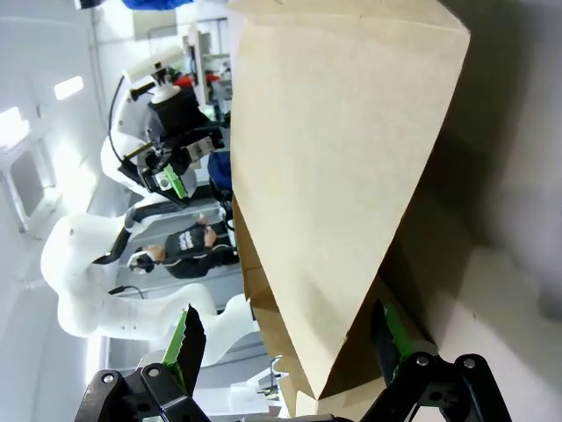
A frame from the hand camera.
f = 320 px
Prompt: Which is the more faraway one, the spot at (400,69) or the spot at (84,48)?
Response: spot at (84,48)

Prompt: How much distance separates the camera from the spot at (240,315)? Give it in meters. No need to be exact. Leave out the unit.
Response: 0.79

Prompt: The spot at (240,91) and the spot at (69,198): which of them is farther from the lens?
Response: spot at (69,198)

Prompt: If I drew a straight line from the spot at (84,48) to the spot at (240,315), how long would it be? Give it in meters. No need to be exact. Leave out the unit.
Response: 5.04

